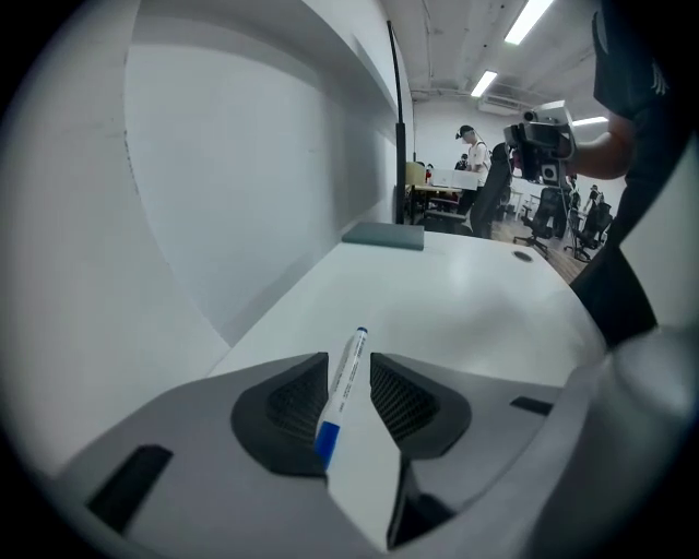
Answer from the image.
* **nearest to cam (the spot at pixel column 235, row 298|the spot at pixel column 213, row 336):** the spot at pixel column 213, row 336
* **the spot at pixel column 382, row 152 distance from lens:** 1.326 m
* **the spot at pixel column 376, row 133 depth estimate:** 1.110 m
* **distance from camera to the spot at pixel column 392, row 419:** 0.077 m
